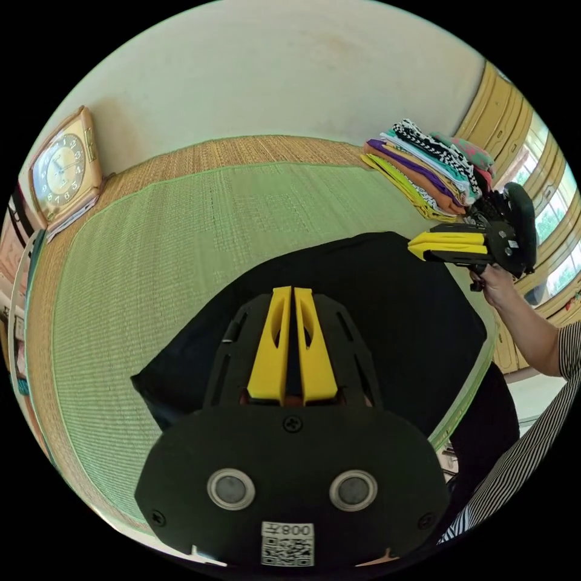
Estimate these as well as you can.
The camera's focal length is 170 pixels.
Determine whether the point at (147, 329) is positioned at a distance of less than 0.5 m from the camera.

Yes.

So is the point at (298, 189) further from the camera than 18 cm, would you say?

Yes.

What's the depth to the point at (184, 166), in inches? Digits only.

14.5

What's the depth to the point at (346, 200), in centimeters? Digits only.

41.3

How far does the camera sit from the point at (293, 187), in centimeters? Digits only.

39.1

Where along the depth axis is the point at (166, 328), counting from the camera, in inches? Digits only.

8.3

